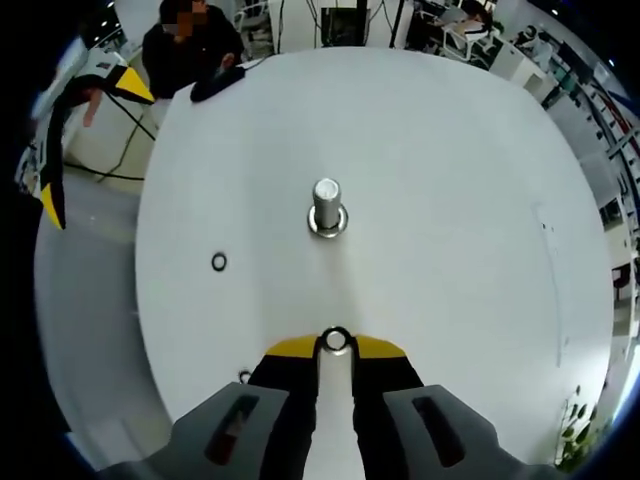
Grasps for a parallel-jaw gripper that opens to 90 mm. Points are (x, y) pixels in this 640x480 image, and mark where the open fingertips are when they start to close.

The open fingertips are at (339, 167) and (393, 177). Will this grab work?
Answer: No

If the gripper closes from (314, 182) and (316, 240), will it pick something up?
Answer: Yes

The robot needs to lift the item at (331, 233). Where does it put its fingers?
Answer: [[300, 210], [353, 210]]

